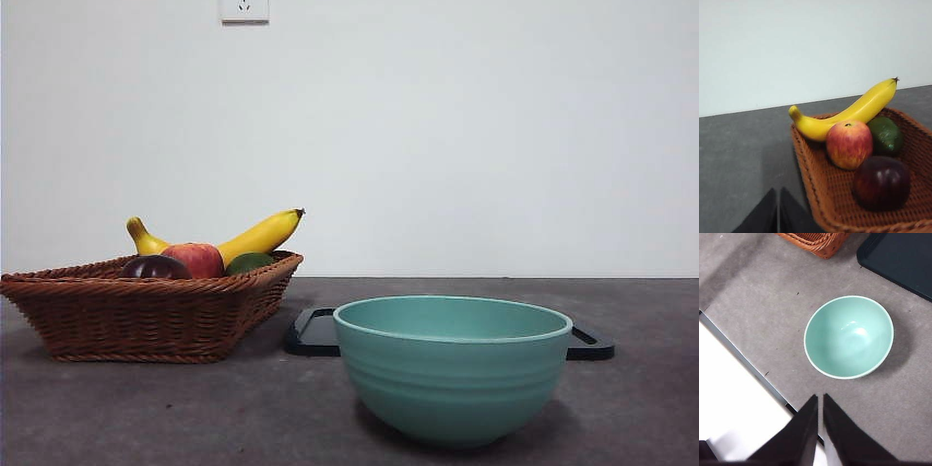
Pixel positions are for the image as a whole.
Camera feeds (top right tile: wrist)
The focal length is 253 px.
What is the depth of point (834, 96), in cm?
76.2
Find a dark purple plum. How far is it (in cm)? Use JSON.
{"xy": [880, 182], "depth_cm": 28.5}
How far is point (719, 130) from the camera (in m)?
0.640
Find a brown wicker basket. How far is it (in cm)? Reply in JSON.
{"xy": [931, 151], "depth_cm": 34.5}
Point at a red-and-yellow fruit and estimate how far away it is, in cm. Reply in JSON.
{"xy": [850, 144], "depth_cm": 36.0}
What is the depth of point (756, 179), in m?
0.419
